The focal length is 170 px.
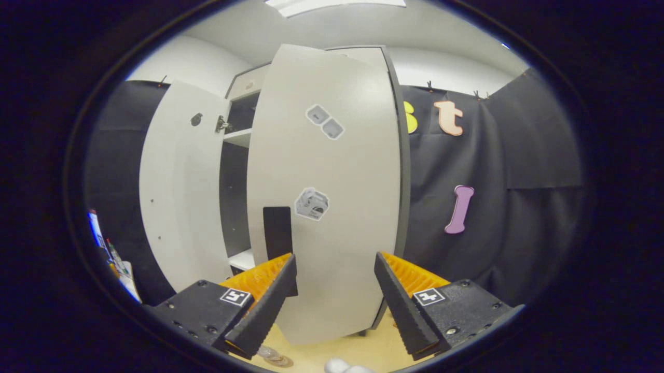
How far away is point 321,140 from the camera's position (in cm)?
29.0

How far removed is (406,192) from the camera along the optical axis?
300mm

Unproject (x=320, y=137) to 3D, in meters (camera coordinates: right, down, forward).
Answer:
(-0.021, -0.111, 0.289)

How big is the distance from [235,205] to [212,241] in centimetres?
16.5

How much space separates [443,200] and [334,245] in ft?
2.310

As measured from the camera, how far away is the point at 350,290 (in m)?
0.316

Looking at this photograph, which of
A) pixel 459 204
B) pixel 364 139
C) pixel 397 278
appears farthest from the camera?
pixel 459 204

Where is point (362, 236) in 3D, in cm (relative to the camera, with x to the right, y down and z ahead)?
(5.8, 10.1, 30.6)

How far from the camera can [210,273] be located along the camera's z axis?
1.069 ft

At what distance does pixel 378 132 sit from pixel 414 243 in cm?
72.9

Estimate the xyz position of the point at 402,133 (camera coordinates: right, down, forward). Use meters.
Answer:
(0.139, -0.126, 0.289)

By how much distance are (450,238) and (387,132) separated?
788 mm

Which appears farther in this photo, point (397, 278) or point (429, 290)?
point (397, 278)

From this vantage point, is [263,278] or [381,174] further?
[381,174]

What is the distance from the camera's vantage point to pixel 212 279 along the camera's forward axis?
326 millimetres

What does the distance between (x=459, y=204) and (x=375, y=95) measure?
2.528 ft

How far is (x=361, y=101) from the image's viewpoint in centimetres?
28.9

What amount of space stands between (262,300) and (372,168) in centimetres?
28.1

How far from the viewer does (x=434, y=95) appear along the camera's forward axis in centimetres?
72.6

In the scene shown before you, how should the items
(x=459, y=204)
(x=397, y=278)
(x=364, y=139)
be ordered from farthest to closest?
(x=459, y=204)
(x=364, y=139)
(x=397, y=278)

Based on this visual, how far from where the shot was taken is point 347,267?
0.311m

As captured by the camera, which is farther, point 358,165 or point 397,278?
point 358,165

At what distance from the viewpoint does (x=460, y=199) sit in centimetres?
68.4
